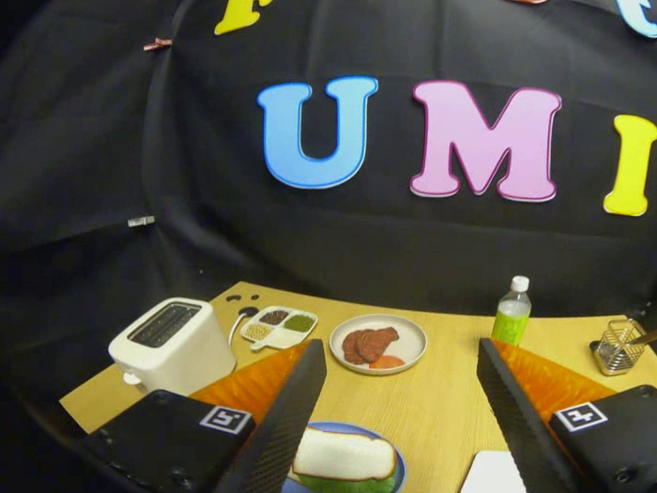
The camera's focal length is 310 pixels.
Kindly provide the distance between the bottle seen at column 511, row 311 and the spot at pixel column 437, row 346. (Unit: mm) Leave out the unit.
205
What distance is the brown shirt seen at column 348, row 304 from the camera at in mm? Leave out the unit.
Not in this picture
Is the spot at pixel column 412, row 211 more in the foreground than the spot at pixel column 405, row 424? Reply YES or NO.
NO
